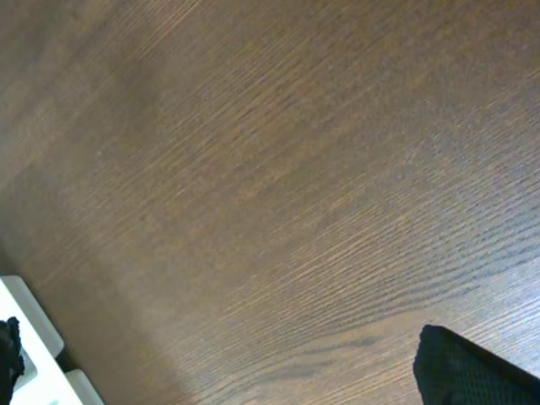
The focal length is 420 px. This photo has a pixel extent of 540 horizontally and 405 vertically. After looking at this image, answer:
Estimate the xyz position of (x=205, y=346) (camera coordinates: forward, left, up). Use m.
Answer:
(0.334, 0.052, -0.115)

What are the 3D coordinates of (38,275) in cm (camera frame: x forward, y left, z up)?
(35.9, 21.2, -6.7)

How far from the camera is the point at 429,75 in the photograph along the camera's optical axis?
0.282 metres

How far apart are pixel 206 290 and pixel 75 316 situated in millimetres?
130

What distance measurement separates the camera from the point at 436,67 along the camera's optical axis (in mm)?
280

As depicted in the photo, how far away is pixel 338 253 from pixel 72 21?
282 millimetres

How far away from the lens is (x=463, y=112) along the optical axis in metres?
0.281

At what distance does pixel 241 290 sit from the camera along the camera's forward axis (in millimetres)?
323

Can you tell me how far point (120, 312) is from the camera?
0.346 meters

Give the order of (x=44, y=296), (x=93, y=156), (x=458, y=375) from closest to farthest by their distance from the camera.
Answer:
(x=458, y=375) → (x=93, y=156) → (x=44, y=296)

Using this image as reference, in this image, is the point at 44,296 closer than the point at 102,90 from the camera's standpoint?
No

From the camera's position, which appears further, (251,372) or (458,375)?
(251,372)

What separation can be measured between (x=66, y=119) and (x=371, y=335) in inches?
11.64

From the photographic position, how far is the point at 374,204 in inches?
11.72

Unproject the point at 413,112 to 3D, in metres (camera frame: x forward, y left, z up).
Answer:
(0.286, -0.092, 0.059)

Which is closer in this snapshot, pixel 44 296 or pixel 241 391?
pixel 241 391

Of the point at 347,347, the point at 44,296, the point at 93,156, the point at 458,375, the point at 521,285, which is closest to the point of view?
the point at 458,375

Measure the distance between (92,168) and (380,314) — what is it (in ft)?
0.825

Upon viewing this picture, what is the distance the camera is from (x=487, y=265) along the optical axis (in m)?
0.289

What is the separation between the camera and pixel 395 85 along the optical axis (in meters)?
0.286

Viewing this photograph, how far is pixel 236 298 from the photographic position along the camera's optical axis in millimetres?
325

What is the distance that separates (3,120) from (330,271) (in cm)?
31.2

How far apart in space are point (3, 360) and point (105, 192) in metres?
0.270
